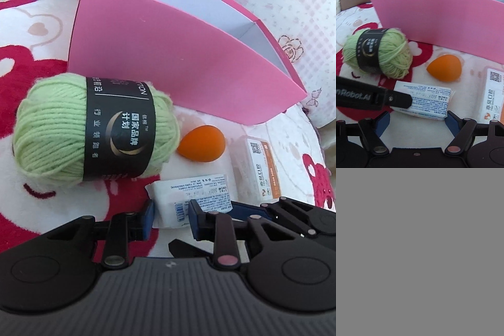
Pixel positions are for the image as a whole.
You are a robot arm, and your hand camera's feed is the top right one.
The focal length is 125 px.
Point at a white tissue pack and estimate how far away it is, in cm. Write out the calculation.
Pixel: (426, 101)
Opposite edges: (419, 117), (424, 84)
Size in the image = √((424 − 419)² + (117 − 84)²) = 33 px
Actual size ≈ 3.9 cm
Depth = focal length × actual size ÷ size in the image = 125 × 3.9 ÷ 33 = 14.8 cm
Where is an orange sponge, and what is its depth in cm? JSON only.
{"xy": [445, 68], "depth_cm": 17.0}
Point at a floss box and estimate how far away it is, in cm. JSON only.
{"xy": [500, 98], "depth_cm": 13.0}
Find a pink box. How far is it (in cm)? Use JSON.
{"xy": [460, 24], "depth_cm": 16.1}
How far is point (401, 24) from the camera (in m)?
0.21
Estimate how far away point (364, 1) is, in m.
0.40
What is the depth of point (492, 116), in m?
0.12
